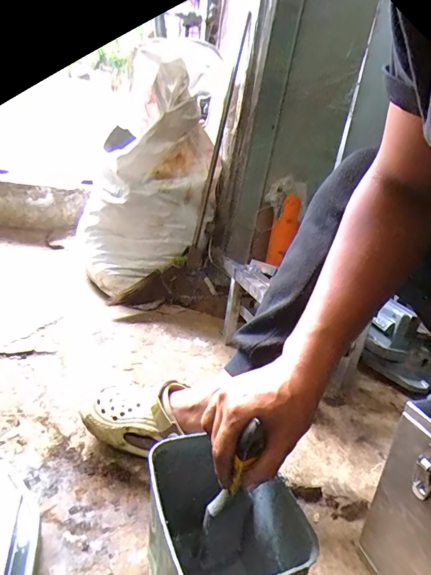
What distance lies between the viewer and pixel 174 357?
0.845m

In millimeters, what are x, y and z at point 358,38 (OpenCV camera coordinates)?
(410, -712, 1077)

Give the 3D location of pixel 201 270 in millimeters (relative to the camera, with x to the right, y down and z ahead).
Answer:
(-43, -53, 1146)

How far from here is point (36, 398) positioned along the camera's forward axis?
26.94 inches

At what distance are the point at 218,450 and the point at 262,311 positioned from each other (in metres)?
0.245

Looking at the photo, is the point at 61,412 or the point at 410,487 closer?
the point at 410,487

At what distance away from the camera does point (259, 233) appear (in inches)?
46.69

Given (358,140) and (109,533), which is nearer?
(109,533)

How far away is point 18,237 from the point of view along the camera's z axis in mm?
1608

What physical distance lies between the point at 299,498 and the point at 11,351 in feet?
2.165

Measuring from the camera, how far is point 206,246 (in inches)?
45.28

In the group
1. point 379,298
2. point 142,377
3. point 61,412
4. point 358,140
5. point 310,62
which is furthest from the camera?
point 358,140

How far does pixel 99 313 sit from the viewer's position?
0.991 meters

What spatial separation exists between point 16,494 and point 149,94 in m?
0.941

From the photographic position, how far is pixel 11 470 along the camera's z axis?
0.509m

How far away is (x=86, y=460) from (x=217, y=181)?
2.683 feet

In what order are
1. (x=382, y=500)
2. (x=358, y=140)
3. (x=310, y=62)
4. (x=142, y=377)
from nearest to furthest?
(x=382, y=500), (x=142, y=377), (x=310, y=62), (x=358, y=140)

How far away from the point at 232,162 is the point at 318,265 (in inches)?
27.55

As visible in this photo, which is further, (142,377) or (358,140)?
(358,140)

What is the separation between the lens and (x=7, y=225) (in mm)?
1588

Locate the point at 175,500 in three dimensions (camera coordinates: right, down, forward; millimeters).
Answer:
(-42, 228, 402)

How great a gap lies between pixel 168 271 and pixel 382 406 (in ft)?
2.084

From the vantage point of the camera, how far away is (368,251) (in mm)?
364
